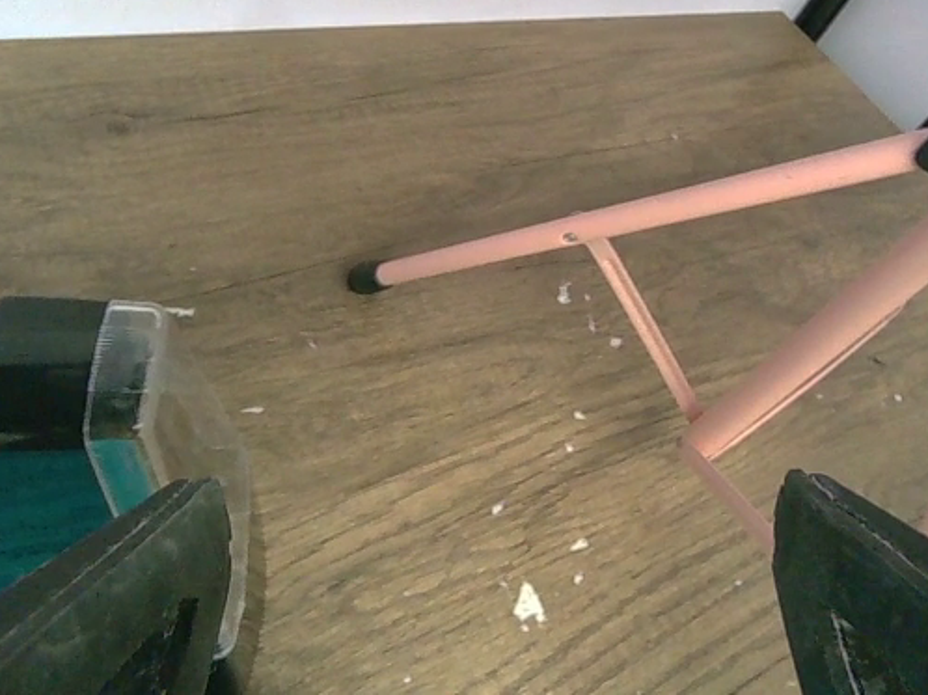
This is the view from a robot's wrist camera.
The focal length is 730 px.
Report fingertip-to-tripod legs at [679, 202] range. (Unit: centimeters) 21.7
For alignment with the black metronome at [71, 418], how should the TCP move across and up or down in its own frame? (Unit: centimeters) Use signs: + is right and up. -9.1, -2.5
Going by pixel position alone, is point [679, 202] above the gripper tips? yes
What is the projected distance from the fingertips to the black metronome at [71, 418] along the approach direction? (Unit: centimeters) 5.3
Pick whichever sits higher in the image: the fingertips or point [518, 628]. the fingertips
